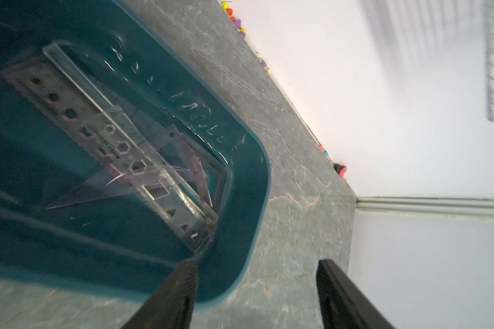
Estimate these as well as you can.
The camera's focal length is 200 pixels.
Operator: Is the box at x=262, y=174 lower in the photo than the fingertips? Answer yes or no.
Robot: no
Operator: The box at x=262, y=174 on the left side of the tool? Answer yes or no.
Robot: no
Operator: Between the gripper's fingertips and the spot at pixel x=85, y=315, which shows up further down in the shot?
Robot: the spot at pixel x=85, y=315
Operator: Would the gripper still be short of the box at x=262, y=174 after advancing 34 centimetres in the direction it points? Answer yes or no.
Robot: no
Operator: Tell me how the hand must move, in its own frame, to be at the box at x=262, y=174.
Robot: right: 1.2 centimetres / down: 3.5 centimetres / forward: 14.2 centimetres
